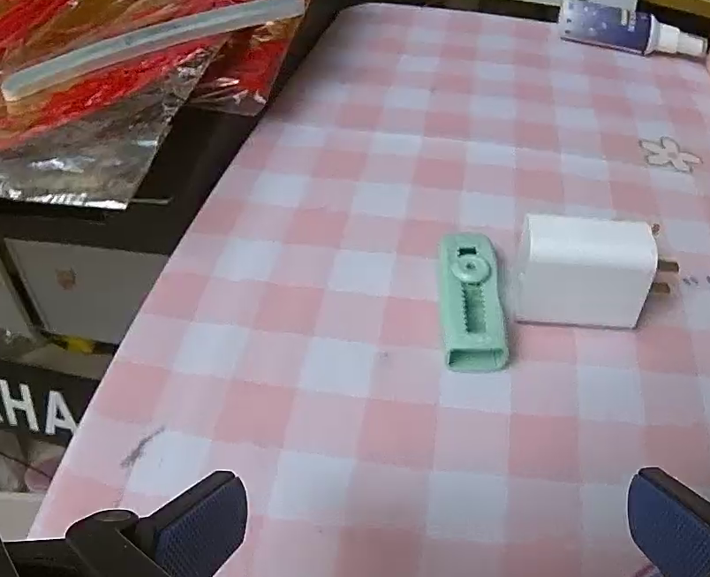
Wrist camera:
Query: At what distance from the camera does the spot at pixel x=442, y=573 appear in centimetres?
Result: Looks like 19.6 cm.
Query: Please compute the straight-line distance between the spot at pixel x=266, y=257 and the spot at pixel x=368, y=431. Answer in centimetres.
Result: Just about 10.5 cm.
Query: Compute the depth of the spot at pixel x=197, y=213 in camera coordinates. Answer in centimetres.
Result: That's 34.4 cm.
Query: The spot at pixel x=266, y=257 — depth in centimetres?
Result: The camera is 30.3 cm from the spot at pixel x=266, y=257.
